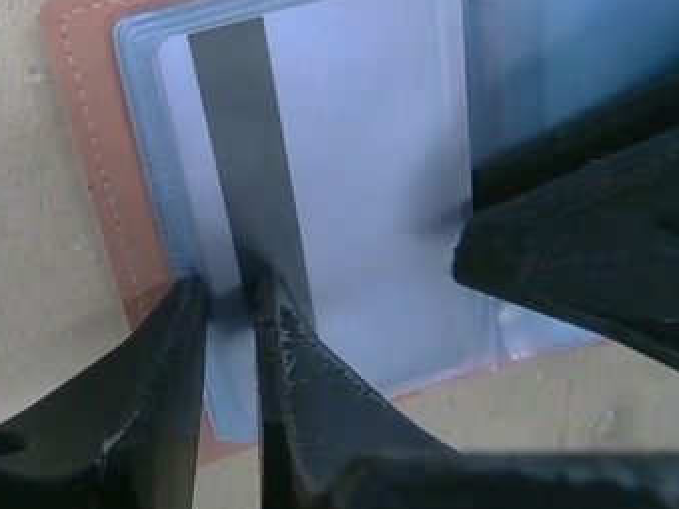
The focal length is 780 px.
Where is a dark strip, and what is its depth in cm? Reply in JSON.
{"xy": [231, 55], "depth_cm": 13.7}
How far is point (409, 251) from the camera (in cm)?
15.8
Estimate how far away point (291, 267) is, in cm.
15.2
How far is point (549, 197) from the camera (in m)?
0.131
